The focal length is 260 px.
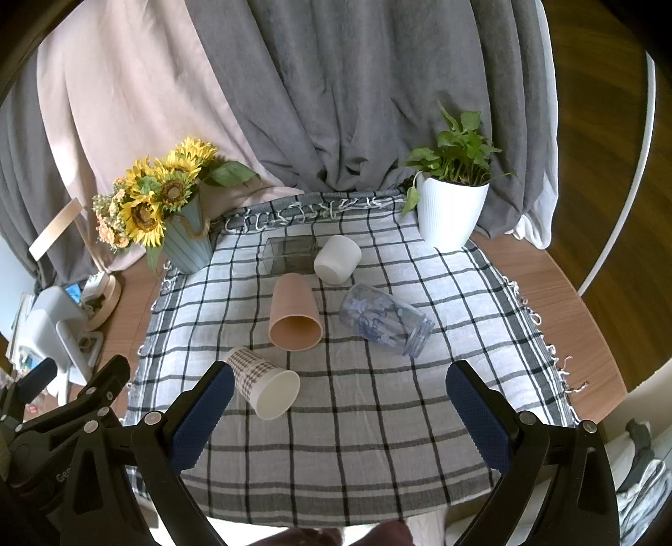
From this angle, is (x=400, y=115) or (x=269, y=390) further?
(x=400, y=115)

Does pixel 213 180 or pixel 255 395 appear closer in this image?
pixel 255 395

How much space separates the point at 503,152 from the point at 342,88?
34.5 centimetres

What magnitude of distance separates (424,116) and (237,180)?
413 mm

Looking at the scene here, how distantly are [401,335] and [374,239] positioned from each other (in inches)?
10.52

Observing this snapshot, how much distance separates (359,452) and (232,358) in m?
0.201

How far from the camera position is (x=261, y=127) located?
44.3 cm

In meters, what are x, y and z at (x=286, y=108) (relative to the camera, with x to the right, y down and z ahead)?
(-0.100, -0.337, 0.391)

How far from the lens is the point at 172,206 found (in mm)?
335

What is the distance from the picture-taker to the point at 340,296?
0.432m

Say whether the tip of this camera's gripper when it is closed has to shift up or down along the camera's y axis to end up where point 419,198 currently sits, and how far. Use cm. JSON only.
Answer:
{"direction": "up", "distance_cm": 19.1}

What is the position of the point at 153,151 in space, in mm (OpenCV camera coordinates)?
(-417, -306, 403)

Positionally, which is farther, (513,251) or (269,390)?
(513,251)

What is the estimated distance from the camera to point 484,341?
0.344 meters

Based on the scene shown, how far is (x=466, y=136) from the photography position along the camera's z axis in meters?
0.321

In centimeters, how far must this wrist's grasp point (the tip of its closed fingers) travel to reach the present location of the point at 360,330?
21.4

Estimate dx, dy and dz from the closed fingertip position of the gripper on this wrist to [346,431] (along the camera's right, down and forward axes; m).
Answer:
(0.007, 0.140, 0.156)

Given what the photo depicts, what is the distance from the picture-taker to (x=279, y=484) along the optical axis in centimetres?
24.1

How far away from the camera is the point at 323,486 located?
0.238 meters

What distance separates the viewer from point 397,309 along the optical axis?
322 millimetres

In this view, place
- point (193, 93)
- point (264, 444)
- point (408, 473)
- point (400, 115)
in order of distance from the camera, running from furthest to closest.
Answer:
point (400, 115)
point (193, 93)
point (264, 444)
point (408, 473)

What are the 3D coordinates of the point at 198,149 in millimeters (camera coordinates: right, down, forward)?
(-263, -259, 378)

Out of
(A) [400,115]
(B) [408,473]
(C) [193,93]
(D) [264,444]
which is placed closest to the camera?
(B) [408,473]

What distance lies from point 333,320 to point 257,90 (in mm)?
439

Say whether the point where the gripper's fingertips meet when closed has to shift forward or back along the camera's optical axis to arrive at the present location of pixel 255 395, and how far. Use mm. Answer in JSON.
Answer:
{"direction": "forward", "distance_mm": 135}

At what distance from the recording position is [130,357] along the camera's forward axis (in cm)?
37.5

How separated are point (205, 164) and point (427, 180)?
410mm
